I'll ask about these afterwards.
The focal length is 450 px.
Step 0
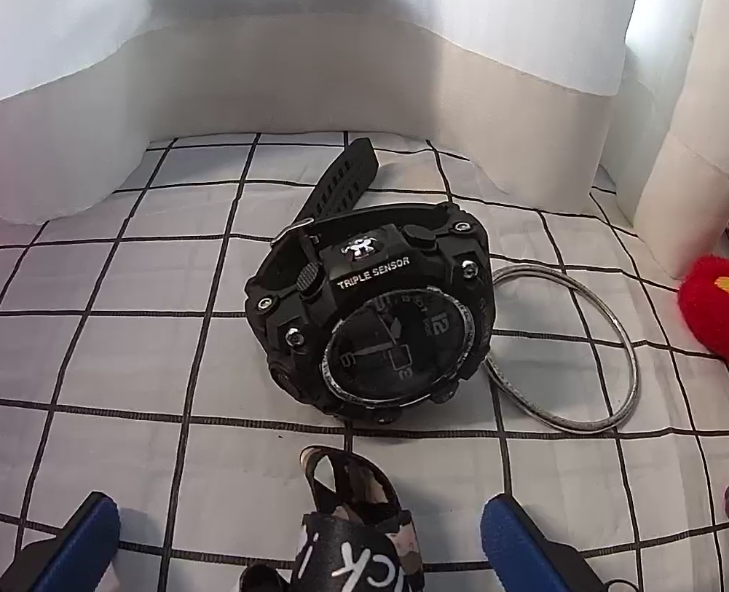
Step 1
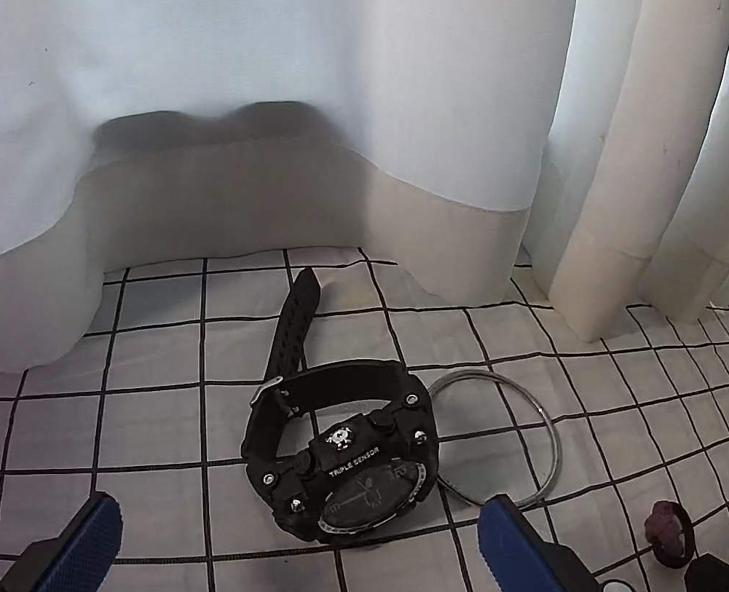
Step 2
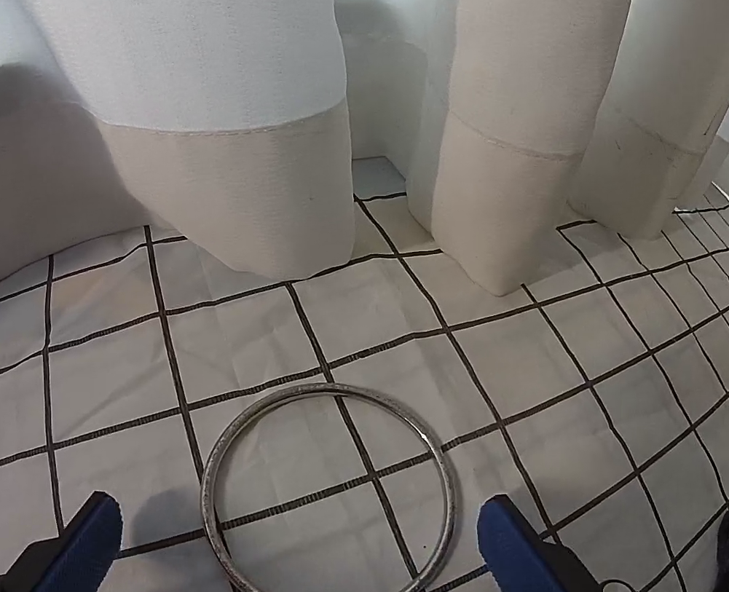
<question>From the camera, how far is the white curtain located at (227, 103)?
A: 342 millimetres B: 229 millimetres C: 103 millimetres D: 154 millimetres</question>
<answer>C</answer>
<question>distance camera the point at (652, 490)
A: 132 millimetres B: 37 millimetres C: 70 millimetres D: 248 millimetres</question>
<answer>A</answer>
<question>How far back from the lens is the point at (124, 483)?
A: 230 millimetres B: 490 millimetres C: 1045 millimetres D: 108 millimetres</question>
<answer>D</answer>
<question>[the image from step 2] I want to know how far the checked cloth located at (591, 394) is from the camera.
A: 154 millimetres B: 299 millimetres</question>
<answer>A</answer>
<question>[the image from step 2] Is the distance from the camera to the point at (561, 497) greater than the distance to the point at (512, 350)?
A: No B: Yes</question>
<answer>A</answer>
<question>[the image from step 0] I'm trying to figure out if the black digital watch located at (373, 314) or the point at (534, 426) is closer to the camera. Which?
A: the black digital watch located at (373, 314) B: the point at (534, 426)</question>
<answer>A</answer>
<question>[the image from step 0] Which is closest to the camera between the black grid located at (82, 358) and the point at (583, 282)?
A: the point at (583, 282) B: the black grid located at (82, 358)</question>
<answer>B</answer>
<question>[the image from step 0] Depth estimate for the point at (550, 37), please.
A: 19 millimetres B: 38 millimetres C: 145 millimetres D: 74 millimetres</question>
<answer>C</answer>
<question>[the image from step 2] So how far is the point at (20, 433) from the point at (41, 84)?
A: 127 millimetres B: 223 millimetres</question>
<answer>A</answer>
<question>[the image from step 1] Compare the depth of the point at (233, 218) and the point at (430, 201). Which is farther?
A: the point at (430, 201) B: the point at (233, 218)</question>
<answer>B</answer>
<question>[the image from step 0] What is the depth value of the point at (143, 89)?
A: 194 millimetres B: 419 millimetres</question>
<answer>A</answer>
